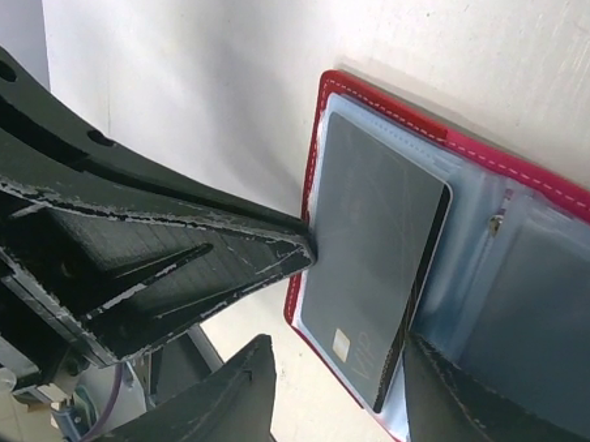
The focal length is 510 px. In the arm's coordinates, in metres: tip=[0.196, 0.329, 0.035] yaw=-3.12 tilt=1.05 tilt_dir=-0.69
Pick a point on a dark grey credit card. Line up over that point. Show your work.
Dark grey credit card: at (383, 209)
Spot straight below the gripper: (385, 330)
Error right in the picture ≈ -0.002 m
Error up in the picture ≈ 0.038 m
Picture right, in the arm's axes = (cos(yaw), sin(yaw)) = (cos(-3.12), sin(-3.12)) = (-1.000, -0.022)
Picture up, in the arm's axes = (-sin(yaw), cos(yaw)) = (0.022, -1.000)
Move = error right * picture right + error up * picture up = -0.002 * (-1.000, -0.022) + 0.038 * (0.022, -1.000) = (0.003, -0.038) m
Target = tip + move = (0.196, 0.329) + (0.003, -0.038) = (0.199, 0.291) m
Distance to move = sqrt(0.003^2 + (-0.038)^2) = 0.038 m
Lined up to begin with (within 0.02 m)? 0.038 >= 0.02, so no
